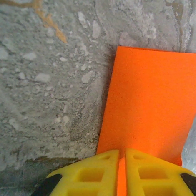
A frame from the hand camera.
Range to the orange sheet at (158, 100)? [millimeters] approximately 96 millimeters
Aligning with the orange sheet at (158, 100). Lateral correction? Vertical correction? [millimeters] 22 millimeters to the right and 28 millimeters up
